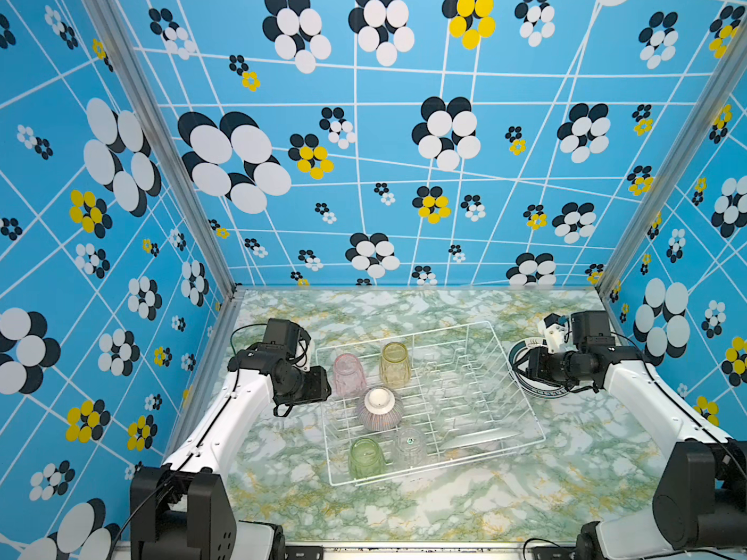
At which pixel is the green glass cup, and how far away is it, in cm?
(365, 456), 78.7 cm
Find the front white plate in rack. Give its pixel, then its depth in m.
(478, 438), 0.762 m
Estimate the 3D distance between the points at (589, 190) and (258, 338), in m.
0.98
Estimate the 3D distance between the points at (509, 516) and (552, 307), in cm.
62.7
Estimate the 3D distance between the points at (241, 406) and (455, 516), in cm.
52.9
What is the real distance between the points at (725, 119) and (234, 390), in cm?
107.7
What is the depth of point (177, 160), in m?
0.93
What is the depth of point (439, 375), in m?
1.03
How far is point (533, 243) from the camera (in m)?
1.14
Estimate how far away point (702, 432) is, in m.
0.47
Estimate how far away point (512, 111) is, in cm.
87.5
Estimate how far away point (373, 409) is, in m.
0.88
